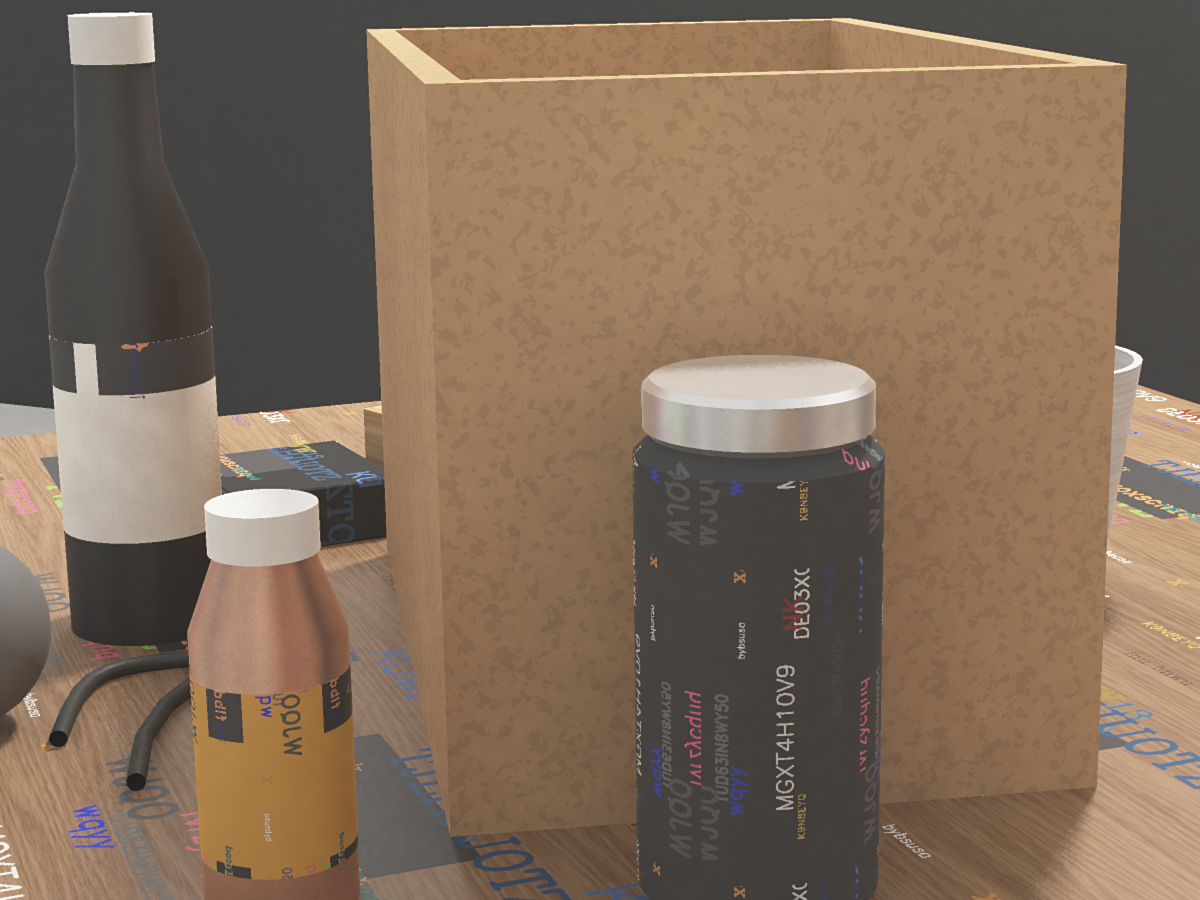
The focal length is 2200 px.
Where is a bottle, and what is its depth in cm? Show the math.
Location: (129, 355)
Edge pixels: (110, 13), (150, 644)
Size in the image = √((150 − 110)² + (644 − 13)²) = 632 px
Actual size ≈ 23.2 cm
Depth = focal length × actual size ÷ size in the image = 2200 × 23.2 ÷ 632 = 80.8 cm
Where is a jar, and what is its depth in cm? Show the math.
Location: (758, 630)
Edge pixels: (634, 627), (881, 627)
Size in the image = 881 − 634 = 247 px
Actual size ≈ 6.5 cm
Depth = focal length × actual size ÷ size in the image = 2200 × 6.5 ÷ 247 = 57.9 cm
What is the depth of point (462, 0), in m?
4.379
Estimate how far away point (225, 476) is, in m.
0.964
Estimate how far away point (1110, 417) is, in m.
0.651
